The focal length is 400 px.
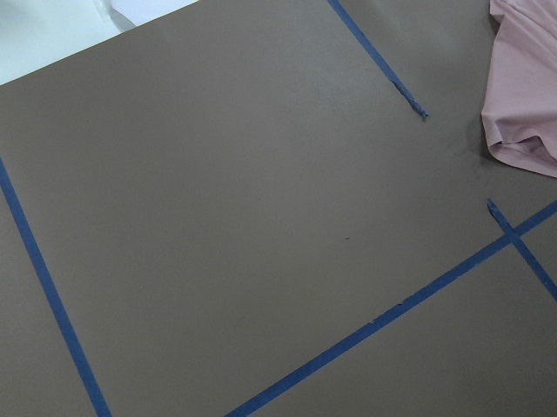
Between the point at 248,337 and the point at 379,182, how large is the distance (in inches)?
7.83

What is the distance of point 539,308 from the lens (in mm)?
380

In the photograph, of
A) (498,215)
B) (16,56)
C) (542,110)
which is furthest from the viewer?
(16,56)

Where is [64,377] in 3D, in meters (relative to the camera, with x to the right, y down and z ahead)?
(-0.182, 0.142, 0.343)

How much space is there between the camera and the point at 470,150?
1.397 ft

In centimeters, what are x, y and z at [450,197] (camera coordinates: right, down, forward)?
(17.3, -1.3, 40.9)

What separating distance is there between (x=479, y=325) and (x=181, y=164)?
1.060 ft

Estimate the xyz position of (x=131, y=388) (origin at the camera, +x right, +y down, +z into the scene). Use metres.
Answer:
(-0.125, 0.152, 0.344)

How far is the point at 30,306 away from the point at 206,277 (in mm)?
156

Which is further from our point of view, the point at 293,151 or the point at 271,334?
the point at 293,151

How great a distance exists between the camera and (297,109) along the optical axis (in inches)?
16.94

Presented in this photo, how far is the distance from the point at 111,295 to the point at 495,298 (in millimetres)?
355

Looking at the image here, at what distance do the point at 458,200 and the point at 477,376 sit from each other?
166 millimetres

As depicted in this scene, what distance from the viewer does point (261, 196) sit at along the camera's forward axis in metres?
0.400

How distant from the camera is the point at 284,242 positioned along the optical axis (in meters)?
0.388

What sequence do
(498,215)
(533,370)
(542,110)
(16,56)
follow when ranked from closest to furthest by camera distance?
1. (533,370)
2. (498,215)
3. (542,110)
4. (16,56)

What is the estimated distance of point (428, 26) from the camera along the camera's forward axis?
471mm

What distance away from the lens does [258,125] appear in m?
0.423

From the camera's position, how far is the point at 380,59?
0.454 metres

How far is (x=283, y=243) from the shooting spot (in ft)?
1.270

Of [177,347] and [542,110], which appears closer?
[177,347]

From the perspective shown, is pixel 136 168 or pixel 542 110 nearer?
pixel 136 168

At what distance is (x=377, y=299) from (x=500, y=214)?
6.16 inches
